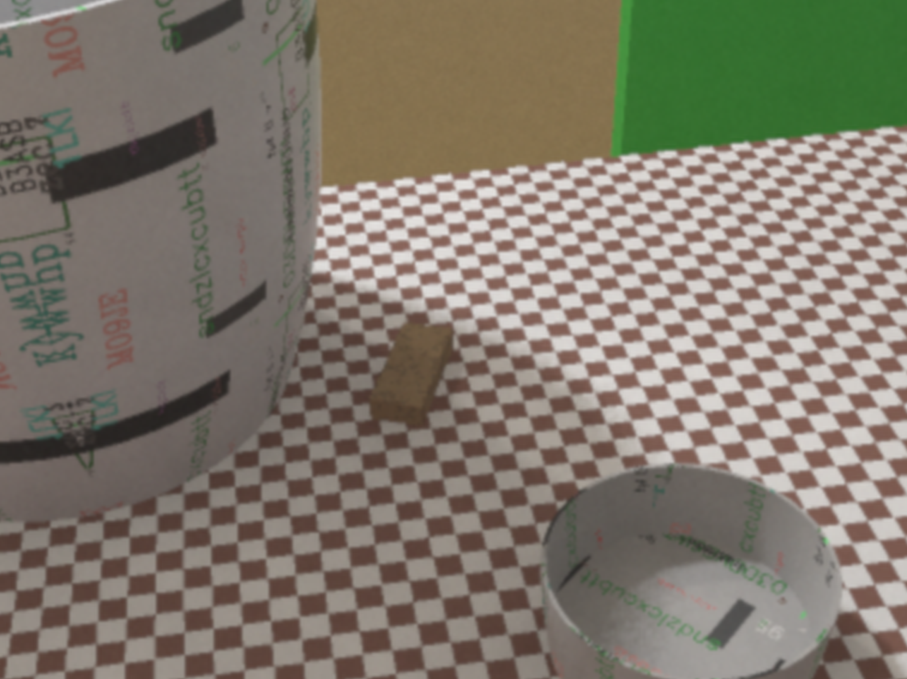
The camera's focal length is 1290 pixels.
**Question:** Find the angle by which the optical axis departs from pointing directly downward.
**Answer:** 53 degrees

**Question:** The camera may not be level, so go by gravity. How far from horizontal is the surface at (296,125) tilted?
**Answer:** 87 degrees

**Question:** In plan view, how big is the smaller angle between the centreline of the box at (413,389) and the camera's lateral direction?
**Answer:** 77 degrees

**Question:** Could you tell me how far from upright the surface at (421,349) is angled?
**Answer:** 90 degrees

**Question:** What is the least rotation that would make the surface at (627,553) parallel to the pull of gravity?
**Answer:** 88 degrees

